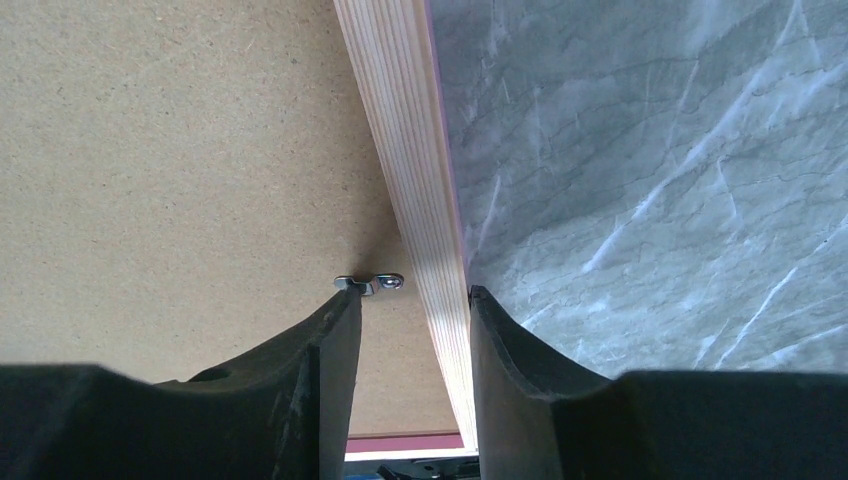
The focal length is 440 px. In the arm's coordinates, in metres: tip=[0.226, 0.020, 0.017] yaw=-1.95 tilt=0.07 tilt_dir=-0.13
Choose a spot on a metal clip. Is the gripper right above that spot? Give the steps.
Metal clip: at (369, 283)
Spot straight below the gripper: (415, 285)
Offset right in the image ≈ -0.015 m
Offset up in the image ≈ 0.000 m
Image right, in the arm's axes = (cos(yaw), sin(yaw)) = (cos(-1.95), sin(-1.95)) = (-0.370, -0.929)
Image up, in the arm's axes = (-sin(yaw), cos(yaw)) = (0.929, -0.370)
Move = offset right · image right + offset up · image up = -0.015 · (-0.370, -0.929) + 0.000 · (0.929, -0.370) = (0.006, 0.014) m
Goal = tip + move = (0.226, 0.020) + (0.006, 0.014) = (0.232, 0.034) m
Distance to move = √(0.006² + 0.014²) = 0.015 m
Lined up (within 0.02 m)? 0.015 < 0.02, so yes
